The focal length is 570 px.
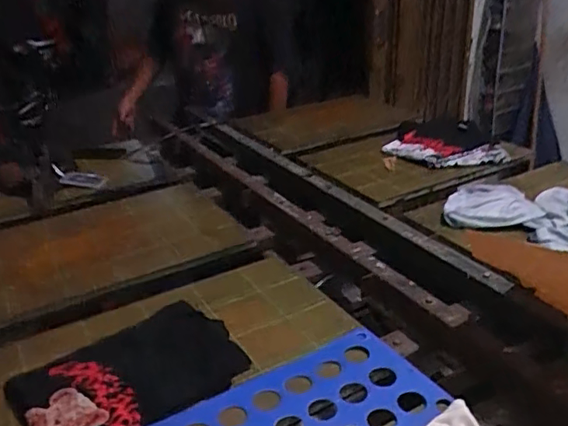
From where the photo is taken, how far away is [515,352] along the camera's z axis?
32.53 inches

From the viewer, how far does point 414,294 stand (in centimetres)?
95.1

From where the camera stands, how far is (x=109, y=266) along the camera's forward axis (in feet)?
3.819

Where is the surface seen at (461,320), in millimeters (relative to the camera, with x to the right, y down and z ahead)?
(282, 170, 892)

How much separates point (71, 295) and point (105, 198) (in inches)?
19.79

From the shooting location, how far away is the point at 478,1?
2490 millimetres

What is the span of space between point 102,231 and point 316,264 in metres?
0.527

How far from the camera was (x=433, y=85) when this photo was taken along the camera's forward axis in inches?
107.90

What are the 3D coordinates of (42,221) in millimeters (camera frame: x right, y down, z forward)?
(-597, 20, 1439)

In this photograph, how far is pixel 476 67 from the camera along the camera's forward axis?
8.820 ft

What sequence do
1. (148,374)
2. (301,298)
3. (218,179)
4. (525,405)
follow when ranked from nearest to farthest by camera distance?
(525,405)
(148,374)
(301,298)
(218,179)

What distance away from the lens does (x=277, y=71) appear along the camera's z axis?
173.7 centimetres

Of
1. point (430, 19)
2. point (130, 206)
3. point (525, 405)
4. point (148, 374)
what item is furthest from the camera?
point (430, 19)

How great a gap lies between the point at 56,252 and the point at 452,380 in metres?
0.863

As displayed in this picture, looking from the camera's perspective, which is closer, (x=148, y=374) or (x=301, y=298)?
(x=148, y=374)

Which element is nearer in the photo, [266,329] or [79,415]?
[79,415]

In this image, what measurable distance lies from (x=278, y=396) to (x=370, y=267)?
33.8cm

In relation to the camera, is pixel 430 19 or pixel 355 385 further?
pixel 430 19

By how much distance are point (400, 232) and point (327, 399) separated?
440 millimetres

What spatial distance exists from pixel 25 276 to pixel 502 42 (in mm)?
2337

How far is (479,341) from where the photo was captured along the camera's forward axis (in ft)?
2.847

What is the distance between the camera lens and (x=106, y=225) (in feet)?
4.487

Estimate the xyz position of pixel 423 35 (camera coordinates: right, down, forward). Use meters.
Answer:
(0.622, -0.794, 2.529)
